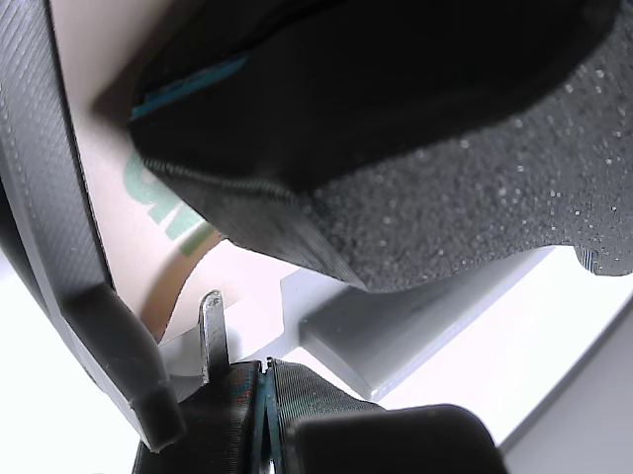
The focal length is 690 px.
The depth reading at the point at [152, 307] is 4.1 inches.
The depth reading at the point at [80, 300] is 3.6 inches.
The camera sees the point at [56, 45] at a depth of 2.8 inches.
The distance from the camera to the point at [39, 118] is 2.9 inches.
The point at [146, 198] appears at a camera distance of 3.6 inches.
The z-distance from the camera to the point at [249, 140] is 2.6 inches.
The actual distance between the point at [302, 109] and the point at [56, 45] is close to 1.3 inches.
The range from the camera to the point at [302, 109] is 2.5 inches.
